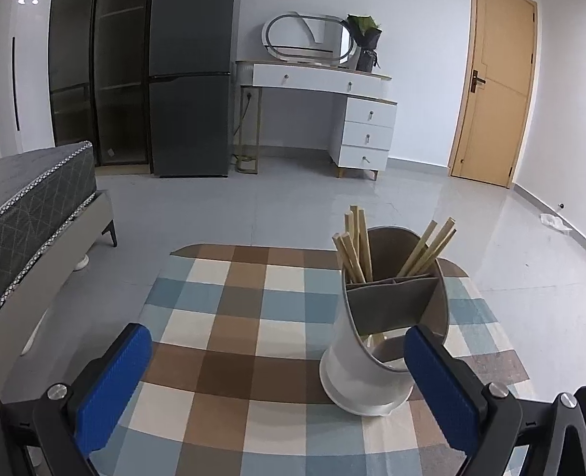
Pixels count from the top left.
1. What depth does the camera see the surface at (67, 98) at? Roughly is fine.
1.4 m from the camera.
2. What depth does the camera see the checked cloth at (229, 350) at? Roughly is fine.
0.3 m from the camera.
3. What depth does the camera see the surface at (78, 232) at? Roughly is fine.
0.8 m from the camera.
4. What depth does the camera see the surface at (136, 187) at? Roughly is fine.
1.6 m from the camera.
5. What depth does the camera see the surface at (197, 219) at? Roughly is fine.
1.3 m from the camera.
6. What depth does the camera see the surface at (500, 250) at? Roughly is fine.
1.4 m from the camera.
